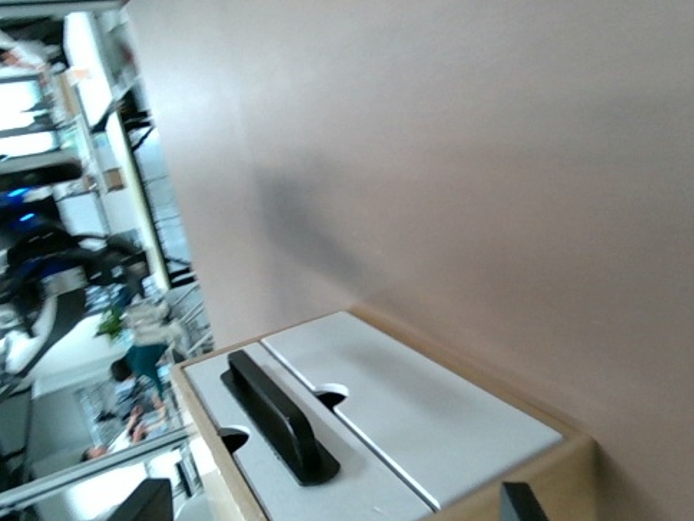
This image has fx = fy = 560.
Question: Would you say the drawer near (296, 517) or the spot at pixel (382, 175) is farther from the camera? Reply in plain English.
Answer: From the camera's viewpoint, the farther of the drawer near (296, 517) and the spot at pixel (382, 175) is the spot at pixel (382, 175).

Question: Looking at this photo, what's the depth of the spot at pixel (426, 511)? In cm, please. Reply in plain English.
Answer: The depth of the spot at pixel (426, 511) is 29.8 cm.

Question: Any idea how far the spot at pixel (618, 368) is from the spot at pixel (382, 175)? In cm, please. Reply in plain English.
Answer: The straight-line distance between the spot at pixel (618, 368) and the spot at pixel (382, 175) is 26.0 cm.

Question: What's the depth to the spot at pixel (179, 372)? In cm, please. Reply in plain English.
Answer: The camera sees the spot at pixel (179, 372) at a depth of 53.2 cm.

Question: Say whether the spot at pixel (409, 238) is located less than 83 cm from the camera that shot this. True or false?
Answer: True

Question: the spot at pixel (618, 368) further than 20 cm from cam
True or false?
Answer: True

